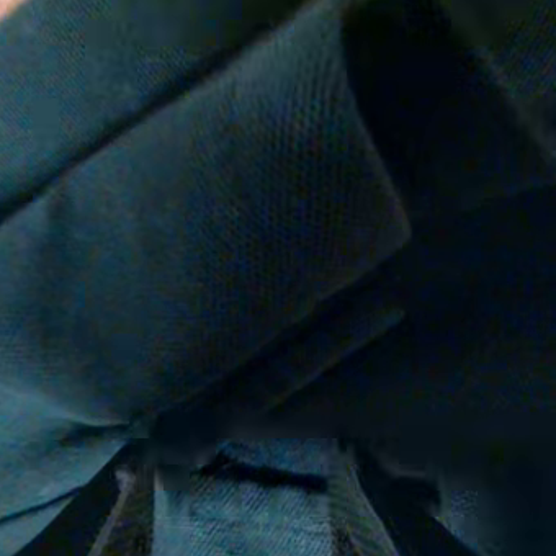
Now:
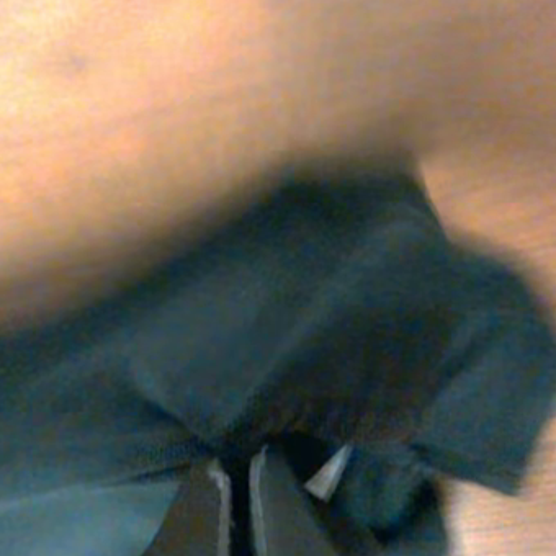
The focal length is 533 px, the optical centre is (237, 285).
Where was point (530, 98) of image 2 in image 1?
out of view
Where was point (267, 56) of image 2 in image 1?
out of view
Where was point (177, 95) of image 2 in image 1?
out of view
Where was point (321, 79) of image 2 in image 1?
out of view
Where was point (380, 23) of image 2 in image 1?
out of view
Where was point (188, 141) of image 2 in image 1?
out of view
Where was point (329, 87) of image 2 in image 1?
out of view
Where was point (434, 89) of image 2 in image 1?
out of view
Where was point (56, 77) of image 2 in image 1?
out of view
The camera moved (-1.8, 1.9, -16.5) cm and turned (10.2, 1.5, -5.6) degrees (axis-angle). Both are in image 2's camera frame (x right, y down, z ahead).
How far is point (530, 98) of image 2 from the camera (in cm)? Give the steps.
Match in image 1: out of view, so can't triangulate
Depth ~ 24.7 cm
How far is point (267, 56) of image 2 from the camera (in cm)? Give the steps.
Match in image 1: out of view, so can't triangulate
Depth ~ 27.7 cm
